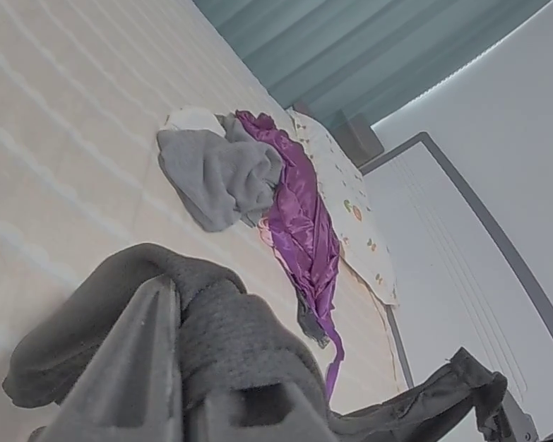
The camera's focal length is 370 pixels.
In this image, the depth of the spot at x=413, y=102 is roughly 1.83 m.
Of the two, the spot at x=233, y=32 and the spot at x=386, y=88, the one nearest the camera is the spot at x=233, y=32.
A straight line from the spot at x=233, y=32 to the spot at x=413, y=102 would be 1.00 m long.
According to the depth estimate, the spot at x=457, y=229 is 1.28 m from the camera.
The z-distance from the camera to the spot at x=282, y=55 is 1.63 m.
